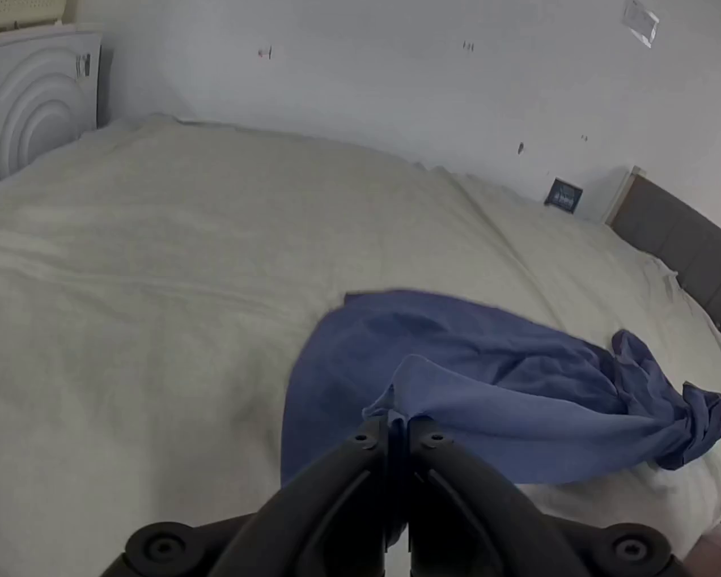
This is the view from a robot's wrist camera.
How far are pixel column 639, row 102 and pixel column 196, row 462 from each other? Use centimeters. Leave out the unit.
175.5

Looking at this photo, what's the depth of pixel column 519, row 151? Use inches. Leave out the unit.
42.1

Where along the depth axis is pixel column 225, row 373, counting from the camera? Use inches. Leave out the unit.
10.6

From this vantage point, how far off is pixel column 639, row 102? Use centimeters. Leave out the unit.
87.9

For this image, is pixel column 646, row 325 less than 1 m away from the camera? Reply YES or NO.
YES

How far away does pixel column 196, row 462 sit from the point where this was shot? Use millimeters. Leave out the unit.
203

